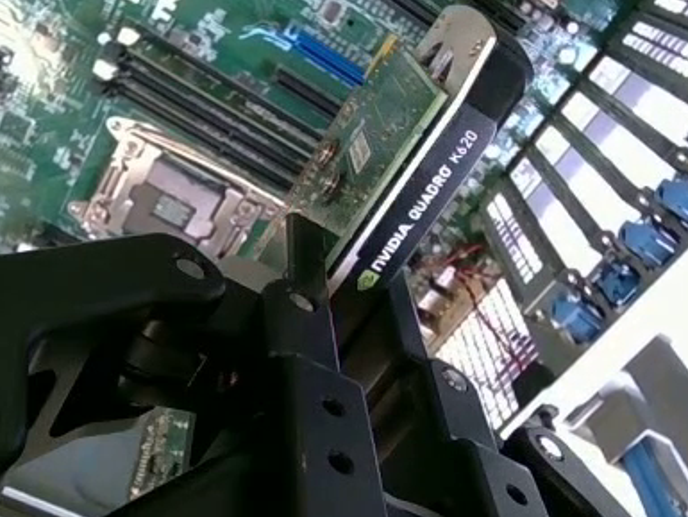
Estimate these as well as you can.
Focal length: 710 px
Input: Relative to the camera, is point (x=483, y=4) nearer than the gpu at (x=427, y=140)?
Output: no
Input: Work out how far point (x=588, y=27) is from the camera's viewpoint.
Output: 35.5 cm, roughly.
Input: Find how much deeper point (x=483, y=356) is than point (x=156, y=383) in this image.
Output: 23.8 cm.
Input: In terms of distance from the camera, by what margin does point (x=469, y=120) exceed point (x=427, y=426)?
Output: 2.1 cm, approximately.
